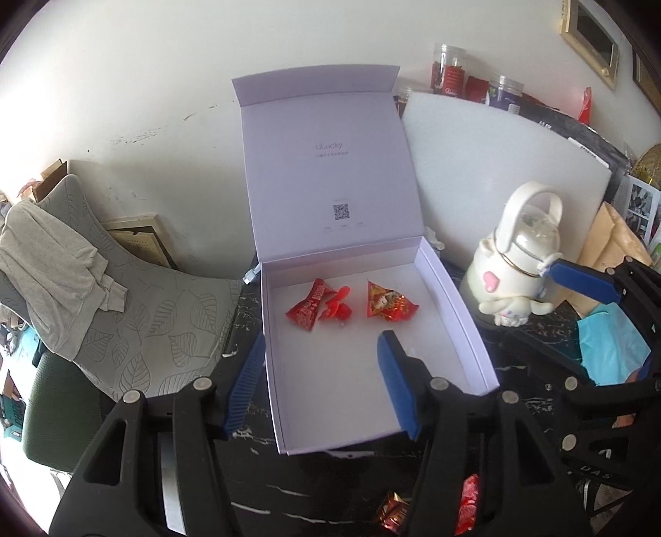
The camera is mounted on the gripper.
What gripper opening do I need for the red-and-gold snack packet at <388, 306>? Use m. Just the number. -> 0.037
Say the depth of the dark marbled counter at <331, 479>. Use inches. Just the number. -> 7.6
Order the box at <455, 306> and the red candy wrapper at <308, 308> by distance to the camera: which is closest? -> box
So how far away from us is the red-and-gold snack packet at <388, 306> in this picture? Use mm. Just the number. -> 296
